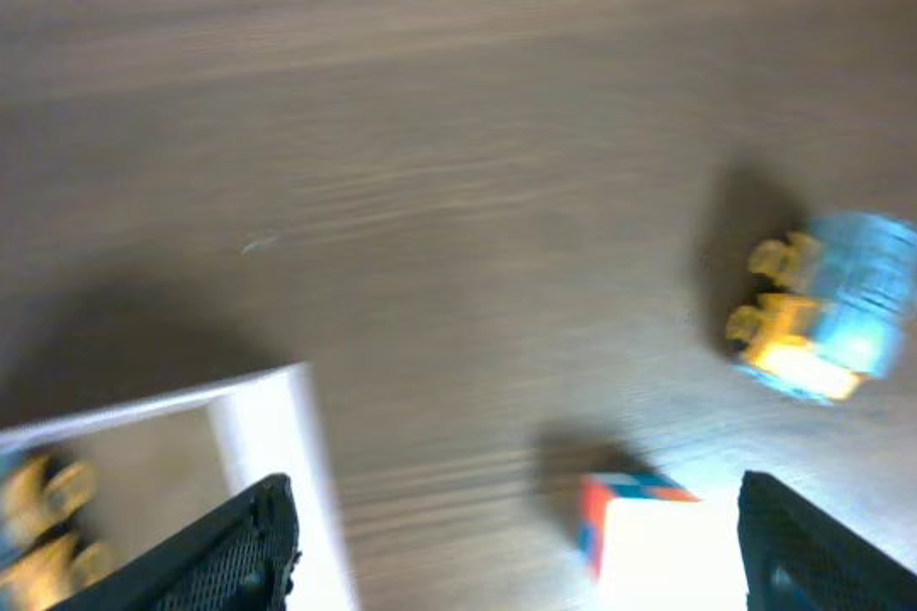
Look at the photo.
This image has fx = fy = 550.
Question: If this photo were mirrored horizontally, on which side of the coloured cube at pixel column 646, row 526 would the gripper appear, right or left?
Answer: Right.

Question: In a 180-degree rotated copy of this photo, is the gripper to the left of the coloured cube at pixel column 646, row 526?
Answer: No.

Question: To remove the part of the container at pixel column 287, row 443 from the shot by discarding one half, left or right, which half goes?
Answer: Left.

